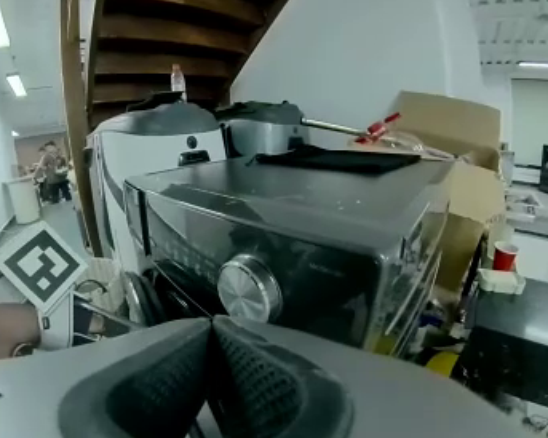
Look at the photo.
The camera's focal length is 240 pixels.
The point at column 142, row 51 is how far from the camera?
a: 0.33 m
b: 0.64 m
c: 1.26 m
c
How far back from the lens is the point at column 50, row 130?
a: 2.77 m
b: 1.62 m
c: 4.75 m
a
What's the z-distance of the point at column 245, row 286 from the camera?
a: 0.31 m
b: 0.20 m
b
So how far away from us is the point at column 186, row 32 in this picture?
a: 0.72 m
b: 0.41 m
c: 1.27 m
c
What distance is the point at column 377, row 170 from the camera at?
a: 0.76 m
b: 1.41 m
c: 0.22 m
d: 0.41 m
d
